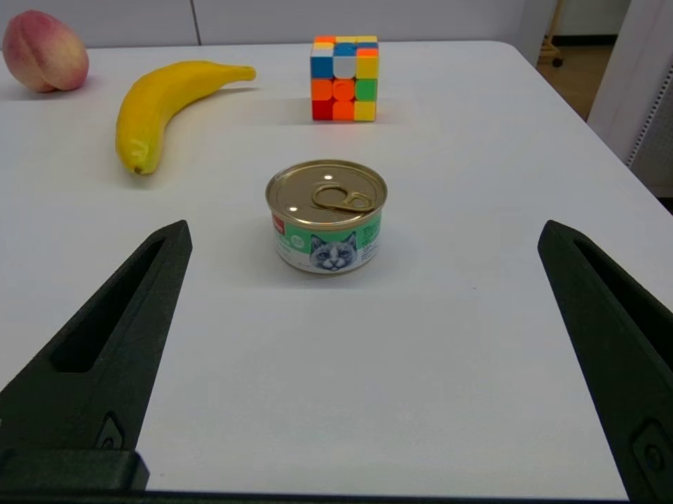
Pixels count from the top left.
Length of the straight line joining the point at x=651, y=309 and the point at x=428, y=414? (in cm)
10.7

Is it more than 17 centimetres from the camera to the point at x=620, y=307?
nope

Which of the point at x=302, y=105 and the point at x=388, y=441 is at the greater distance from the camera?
point at x=302, y=105

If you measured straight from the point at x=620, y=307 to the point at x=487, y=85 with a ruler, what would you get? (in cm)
43.9

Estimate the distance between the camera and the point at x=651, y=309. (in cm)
9.2

